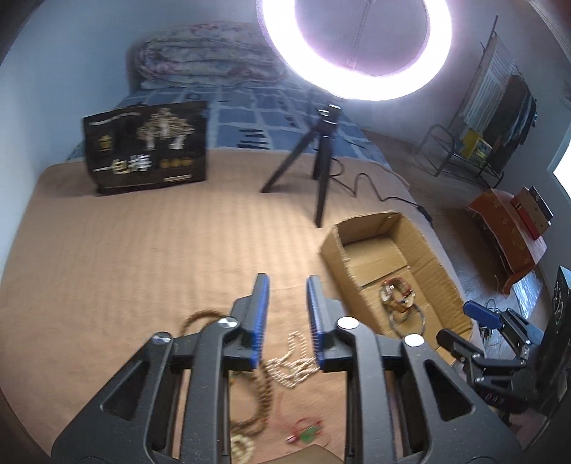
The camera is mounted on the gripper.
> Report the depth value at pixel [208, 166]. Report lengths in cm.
About 41.9 cm.
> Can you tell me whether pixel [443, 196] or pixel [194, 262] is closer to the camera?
Pixel [194, 262].
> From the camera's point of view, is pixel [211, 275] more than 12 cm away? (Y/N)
Y.
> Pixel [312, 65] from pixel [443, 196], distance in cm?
About 157.7 cm.
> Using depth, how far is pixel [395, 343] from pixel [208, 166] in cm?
About 43.8 cm.
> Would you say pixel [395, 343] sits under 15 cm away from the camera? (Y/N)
Y.
